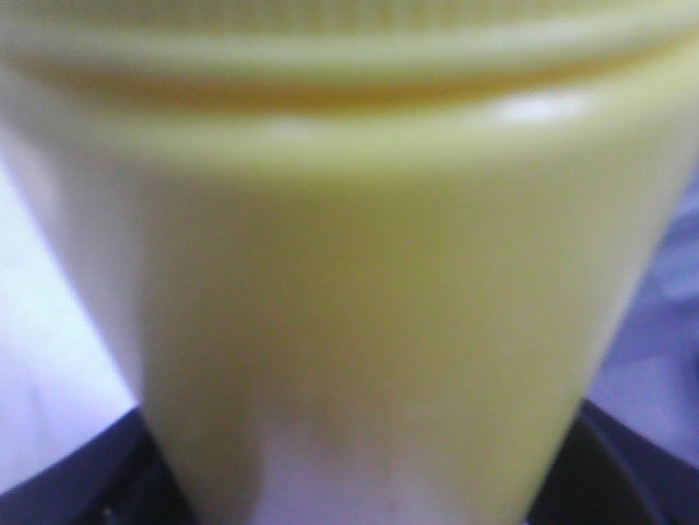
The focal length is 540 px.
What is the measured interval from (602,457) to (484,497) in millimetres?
15

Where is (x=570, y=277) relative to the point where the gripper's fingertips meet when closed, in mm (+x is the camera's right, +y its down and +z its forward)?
(48, -26, 5)

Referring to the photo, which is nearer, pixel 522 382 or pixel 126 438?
pixel 126 438

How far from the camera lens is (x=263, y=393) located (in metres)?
0.07

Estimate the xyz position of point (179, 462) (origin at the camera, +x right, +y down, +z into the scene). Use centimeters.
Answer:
(-2.3, 2.9, 7.5)

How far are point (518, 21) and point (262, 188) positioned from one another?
0.08 metres

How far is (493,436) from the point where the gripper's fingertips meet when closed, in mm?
42

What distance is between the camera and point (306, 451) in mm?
73

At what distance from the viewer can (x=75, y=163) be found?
92 mm

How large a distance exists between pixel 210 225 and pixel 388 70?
97mm

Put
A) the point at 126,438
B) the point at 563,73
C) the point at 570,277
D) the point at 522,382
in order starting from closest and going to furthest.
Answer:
the point at 126,438
the point at 522,382
the point at 570,277
the point at 563,73

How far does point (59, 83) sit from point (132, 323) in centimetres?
4.4

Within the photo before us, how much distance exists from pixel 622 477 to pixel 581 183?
107 millimetres

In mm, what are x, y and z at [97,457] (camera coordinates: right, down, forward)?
(-29, 24, 63)

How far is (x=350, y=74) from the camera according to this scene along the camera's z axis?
0.15m

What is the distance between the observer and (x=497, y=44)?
0.476 ft

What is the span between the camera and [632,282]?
0.19 meters

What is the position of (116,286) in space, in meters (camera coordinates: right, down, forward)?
(-0.030, 0.005, 0.072)

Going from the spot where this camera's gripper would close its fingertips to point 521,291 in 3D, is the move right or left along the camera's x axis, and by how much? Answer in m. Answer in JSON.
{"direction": "right", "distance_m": 0.027}

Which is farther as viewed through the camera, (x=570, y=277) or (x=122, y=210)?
(x=570, y=277)

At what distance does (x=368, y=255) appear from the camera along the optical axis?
77 mm

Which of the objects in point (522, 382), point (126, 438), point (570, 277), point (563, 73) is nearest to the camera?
point (126, 438)

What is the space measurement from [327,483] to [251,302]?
2.6 centimetres

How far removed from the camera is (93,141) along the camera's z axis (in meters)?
0.09

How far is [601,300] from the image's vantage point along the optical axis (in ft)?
0.49

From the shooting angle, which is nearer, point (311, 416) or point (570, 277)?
point (311, 416)

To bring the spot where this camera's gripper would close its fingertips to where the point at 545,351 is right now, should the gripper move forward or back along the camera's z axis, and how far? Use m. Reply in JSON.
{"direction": "back", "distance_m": 0.019}
